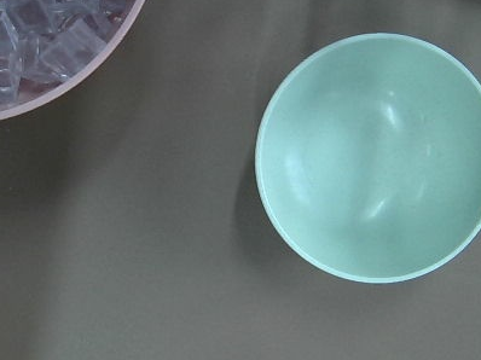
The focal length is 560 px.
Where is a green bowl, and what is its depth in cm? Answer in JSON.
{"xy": [380, 144], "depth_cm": 35.2}
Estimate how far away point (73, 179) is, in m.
0.354
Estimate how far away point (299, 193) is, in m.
0.348
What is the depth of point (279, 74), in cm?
35.6
